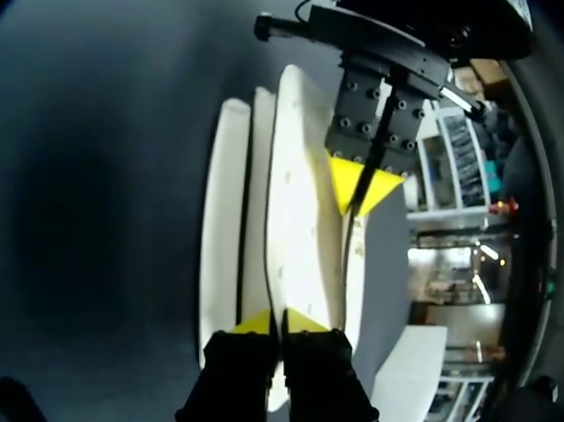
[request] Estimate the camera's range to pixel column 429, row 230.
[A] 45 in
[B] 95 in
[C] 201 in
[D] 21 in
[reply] [B] 95 in
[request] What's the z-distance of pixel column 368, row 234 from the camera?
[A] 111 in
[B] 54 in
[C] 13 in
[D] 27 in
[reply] [C] 13 in
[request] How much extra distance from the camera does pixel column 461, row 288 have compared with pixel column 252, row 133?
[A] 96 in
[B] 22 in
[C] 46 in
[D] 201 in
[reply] [A] 96 in
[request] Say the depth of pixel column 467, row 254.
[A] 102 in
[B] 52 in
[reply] [A] 102 in
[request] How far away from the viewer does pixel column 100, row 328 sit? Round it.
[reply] 3 in.
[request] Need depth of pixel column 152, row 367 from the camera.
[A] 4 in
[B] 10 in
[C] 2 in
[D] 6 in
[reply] [A] 4 in
